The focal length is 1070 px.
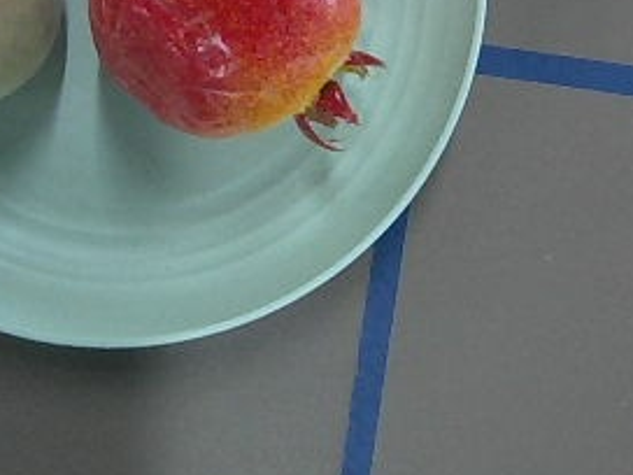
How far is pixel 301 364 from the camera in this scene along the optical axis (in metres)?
0.363

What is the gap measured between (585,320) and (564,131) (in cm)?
6.4

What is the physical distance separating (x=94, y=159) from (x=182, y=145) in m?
0.029

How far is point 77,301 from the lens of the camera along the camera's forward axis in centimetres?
33.9

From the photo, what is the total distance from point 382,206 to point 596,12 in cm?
10.0

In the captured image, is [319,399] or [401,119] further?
[319,399]

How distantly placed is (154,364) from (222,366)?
0.022 m

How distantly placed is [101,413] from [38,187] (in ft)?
0.255

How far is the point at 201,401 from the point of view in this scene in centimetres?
36.3

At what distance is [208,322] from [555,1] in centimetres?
15.5

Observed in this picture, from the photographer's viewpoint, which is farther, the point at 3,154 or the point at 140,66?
the point at 3,154

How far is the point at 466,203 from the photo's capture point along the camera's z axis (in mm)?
359

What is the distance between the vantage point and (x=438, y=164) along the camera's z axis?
0.357 meters

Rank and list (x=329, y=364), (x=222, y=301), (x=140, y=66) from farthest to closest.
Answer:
(x=329, y=364) → (x=222, y=301) → (x=140, y=66)

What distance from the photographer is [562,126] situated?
357 mm

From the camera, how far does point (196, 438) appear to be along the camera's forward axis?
364 mm

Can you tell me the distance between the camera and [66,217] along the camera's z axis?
346 mm

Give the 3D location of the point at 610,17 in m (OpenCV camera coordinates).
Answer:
(0.098, -0.073, 0.353)

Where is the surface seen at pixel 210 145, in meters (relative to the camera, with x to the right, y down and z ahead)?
(-0.034, -0.030, 0.347)

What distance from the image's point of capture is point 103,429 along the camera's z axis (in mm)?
362

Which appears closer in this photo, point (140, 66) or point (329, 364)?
point (140, 66)

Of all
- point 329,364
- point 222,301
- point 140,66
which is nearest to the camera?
point 140,66

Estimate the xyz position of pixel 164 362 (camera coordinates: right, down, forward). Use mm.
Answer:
(-50, 41, 361)
